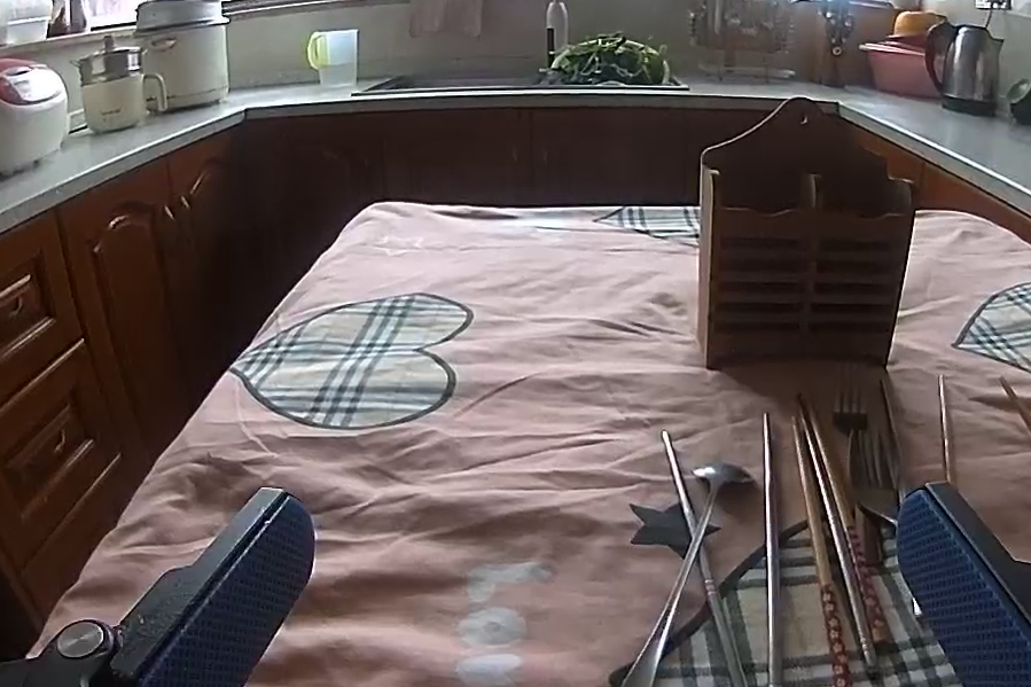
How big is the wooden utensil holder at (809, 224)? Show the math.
Actual span: about 18.8 cm
Edges: (806, 100), (806, 358)
Apparent span = 358 - 100 = 258 px
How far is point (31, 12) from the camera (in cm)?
124.9
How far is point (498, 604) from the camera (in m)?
0.287
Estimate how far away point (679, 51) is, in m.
2.019
